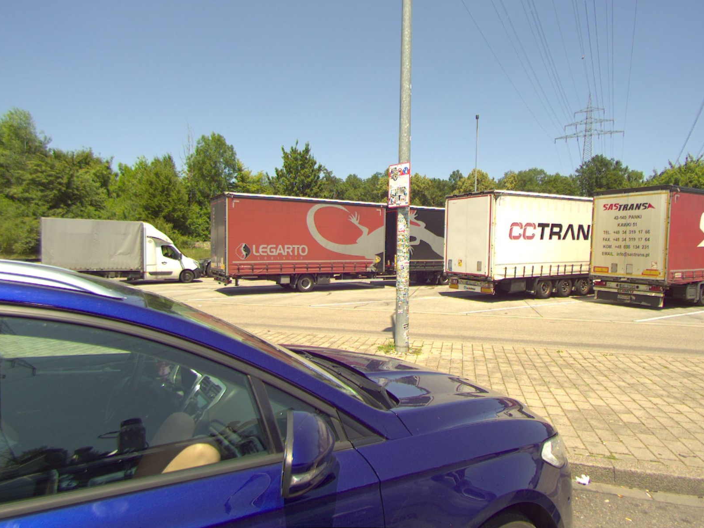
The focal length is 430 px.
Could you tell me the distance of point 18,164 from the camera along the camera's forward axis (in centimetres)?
4089

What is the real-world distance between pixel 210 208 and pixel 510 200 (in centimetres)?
1253

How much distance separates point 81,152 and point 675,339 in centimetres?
5021

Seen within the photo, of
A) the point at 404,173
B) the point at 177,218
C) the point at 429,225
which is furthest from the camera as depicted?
the point at 177,218

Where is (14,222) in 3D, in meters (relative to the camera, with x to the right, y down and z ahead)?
(-22.69, -2.67, 28.82)

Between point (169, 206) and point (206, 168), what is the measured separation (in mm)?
7016

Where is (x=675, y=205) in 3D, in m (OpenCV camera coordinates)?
(10.79, -1.88, 14.63)

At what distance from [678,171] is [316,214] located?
1441 inches

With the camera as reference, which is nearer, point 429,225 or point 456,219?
point 456,219

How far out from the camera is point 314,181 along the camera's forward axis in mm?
45226

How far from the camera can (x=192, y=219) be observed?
40426mm

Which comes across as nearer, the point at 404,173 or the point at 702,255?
the point at 404,173

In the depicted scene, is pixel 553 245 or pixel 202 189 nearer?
pixel 553 245

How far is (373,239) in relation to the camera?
2105 cm

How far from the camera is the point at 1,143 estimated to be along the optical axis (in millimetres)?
43329

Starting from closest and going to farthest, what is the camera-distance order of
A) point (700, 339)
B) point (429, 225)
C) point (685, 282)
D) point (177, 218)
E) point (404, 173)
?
1. point (404, 173)
2. point (700, 339)
3. point (685, 282)
4. point (429, 225)
5. point (177, 218)

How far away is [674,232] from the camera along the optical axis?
48.2 feet

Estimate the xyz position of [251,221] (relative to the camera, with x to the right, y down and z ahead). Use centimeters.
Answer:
(-416, -169, 1772)

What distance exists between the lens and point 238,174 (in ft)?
139

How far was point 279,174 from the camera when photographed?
4683cm

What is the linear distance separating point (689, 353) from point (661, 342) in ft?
5.77

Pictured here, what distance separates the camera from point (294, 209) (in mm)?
18713

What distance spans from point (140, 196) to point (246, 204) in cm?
2573
